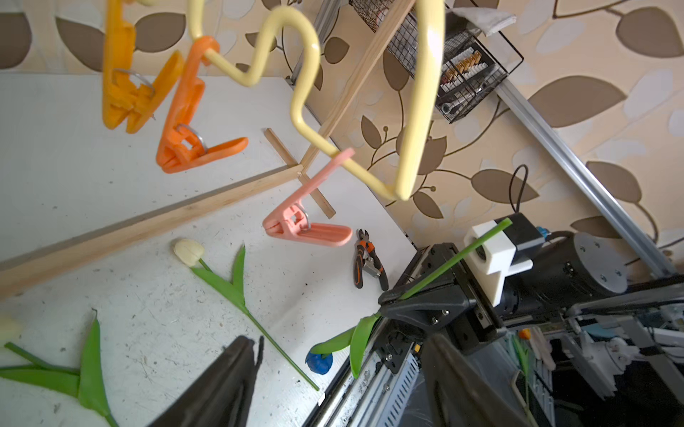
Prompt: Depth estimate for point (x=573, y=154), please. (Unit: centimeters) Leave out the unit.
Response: 50.8

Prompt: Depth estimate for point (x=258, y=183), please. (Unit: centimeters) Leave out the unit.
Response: 50.5

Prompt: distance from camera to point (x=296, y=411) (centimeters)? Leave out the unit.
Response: 37.2

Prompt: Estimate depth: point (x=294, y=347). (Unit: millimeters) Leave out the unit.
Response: 415

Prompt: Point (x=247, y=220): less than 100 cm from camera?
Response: yes

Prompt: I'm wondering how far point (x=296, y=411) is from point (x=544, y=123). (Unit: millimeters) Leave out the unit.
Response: 712

